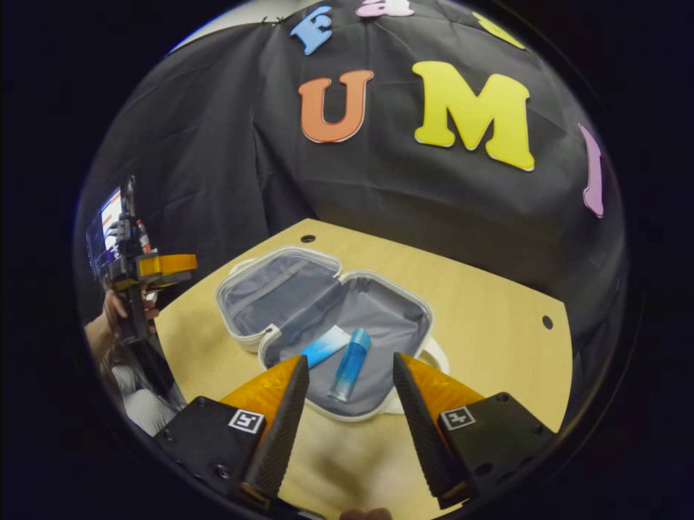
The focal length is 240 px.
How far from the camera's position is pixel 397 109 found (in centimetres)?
52.2

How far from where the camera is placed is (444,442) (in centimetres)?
5.4

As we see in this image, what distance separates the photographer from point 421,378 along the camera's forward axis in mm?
106

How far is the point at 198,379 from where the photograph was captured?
0.32 m

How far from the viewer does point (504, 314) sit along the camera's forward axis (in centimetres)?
44.6

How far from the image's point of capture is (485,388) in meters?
0.30

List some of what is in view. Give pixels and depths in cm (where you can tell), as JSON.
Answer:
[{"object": "blue bottle", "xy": [349, 365]}, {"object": "white suitcase", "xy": [233, 328]}, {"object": "blue-and-white tube", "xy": [326, 347]}, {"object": "counter", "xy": [501, 302], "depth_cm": 48.0}]

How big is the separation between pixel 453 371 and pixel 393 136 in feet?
2.18

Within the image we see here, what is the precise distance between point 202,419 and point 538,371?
0.53m

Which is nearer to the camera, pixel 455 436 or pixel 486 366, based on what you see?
pixel 455 436

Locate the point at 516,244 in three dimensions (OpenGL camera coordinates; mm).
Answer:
(498, 66, -572)

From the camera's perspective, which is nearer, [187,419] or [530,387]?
[187,419]

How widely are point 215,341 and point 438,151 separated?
75.7 centimetres

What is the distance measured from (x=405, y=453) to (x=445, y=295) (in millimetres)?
405

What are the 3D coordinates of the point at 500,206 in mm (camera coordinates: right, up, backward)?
(427, 180, -552)

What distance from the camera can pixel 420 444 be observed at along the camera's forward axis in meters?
0.07

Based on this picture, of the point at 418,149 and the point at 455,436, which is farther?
the point at 418,149

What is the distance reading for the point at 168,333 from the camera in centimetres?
41.4
